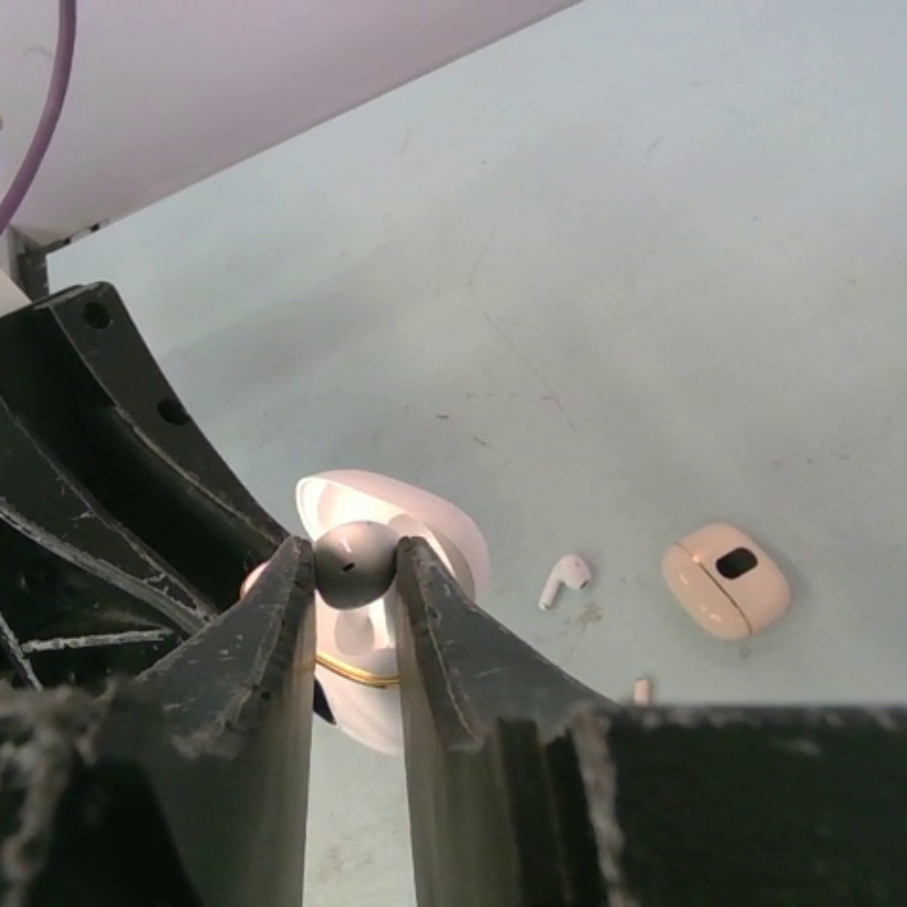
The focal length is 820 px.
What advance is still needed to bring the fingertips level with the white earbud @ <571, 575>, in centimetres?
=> Around 13.3 cm
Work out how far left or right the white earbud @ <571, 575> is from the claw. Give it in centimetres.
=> Right: 10.9 cm
